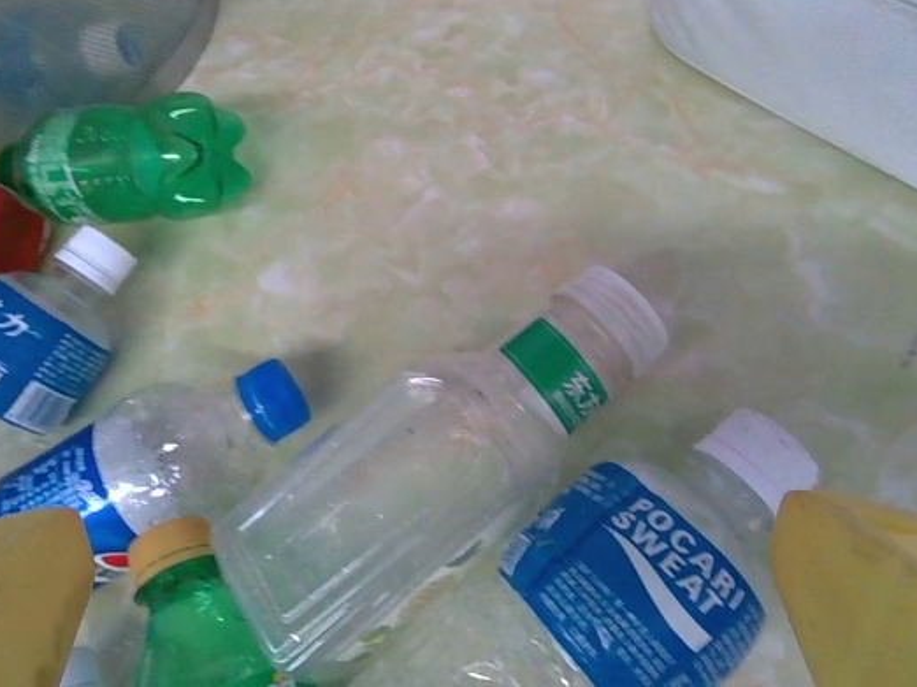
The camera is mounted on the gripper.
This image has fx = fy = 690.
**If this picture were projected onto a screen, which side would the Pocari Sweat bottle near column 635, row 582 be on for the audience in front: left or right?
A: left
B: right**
B

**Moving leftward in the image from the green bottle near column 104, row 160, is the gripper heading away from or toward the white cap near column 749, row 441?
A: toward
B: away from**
B

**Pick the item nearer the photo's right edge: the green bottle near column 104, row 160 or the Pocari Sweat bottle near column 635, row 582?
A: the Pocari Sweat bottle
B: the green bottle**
A

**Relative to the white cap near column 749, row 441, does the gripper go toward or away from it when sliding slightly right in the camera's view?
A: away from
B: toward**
B

